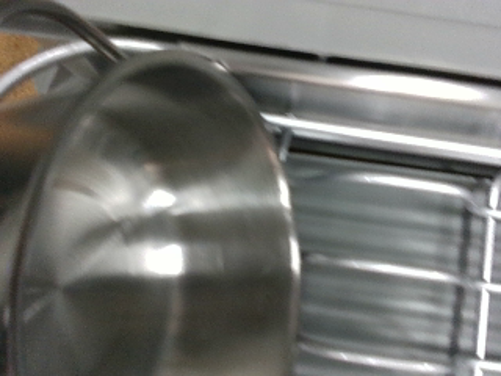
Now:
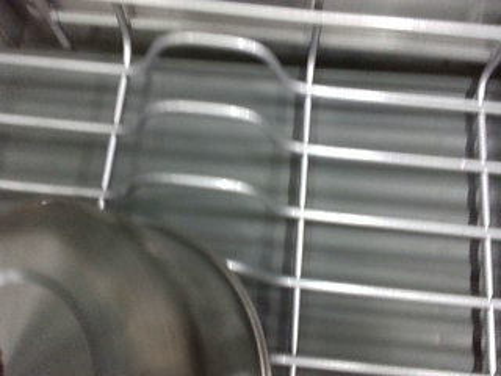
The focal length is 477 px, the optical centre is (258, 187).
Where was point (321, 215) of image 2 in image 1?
out of view
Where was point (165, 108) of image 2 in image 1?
[349, 263]
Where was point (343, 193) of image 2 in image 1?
out of view
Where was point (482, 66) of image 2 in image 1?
out of view
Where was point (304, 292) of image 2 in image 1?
out of view
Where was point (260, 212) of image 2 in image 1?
[421, 345]
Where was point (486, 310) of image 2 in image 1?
out of view
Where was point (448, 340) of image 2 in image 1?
out of view
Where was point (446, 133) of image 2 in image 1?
out of view
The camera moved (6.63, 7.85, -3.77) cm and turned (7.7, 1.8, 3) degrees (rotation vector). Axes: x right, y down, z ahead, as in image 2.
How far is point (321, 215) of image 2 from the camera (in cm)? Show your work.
In image 1: out of view, so can't triangulate
Estimated depth ≈ 21.6 cm
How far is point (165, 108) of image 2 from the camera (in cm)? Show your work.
In image 1: (349, 263)
Lens distortion: small
With the camera's turn undone = (349, 263) rotated by (-7.7, -1.8, -3) degrees = (342, 325)
Disparity in y = 325 − 108 = 217 px
Pixels from centre = 325 − 187 = 138 px
Depth = (focal length × move down − pixels from centre × move ahead) ÷ disparity = (477 × 7.85 − 138 × (-3.77)) ÷ 217 = (3744.45 − (-520.26)) ÷ 217 = 4264.71 ÷ 217 = 19.7 cm
